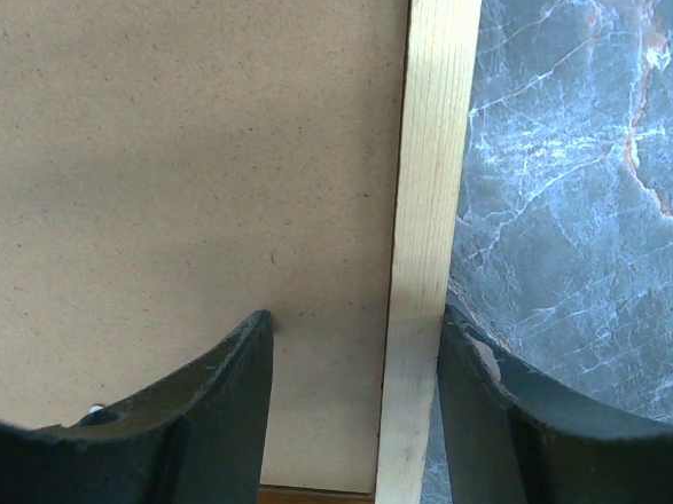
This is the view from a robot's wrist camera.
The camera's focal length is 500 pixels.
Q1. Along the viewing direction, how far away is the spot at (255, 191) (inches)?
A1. 5.5 inches.

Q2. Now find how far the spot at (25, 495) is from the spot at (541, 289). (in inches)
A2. 5.4 inches.

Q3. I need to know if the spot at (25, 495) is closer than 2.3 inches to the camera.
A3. Yes.

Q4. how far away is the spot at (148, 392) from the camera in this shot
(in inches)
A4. 3.4 inches.

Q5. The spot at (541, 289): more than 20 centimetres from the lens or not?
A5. No.

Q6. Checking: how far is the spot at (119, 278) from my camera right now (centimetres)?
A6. 15.3 centimetres.

